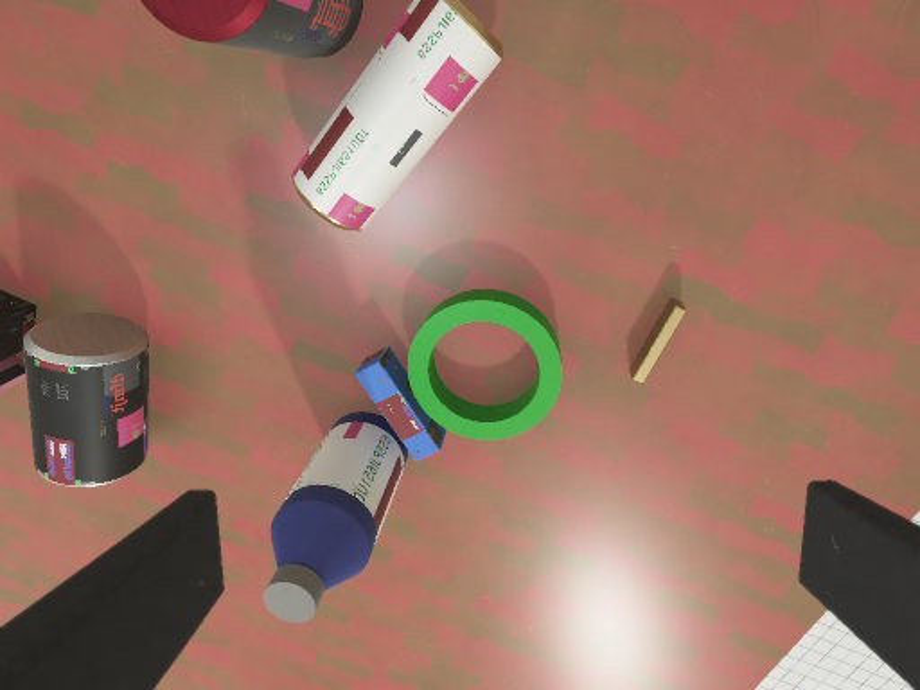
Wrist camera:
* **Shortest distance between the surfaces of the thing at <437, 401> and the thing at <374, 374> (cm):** 0.5
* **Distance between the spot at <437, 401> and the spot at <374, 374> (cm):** 4.7
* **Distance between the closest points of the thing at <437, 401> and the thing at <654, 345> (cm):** 4.6
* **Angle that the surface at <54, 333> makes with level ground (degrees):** 90
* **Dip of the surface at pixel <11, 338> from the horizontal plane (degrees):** 90
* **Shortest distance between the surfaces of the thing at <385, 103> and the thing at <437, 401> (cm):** 7.0
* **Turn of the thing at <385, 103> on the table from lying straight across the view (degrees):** 49
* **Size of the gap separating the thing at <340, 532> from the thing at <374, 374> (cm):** 1.1
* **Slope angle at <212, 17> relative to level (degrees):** 0
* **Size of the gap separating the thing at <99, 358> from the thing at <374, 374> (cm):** 15.2
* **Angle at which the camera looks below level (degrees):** 65
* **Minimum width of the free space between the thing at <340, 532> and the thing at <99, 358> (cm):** 13.3
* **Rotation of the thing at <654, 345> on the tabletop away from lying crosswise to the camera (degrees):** 69
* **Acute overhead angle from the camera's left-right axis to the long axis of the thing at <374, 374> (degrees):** 59
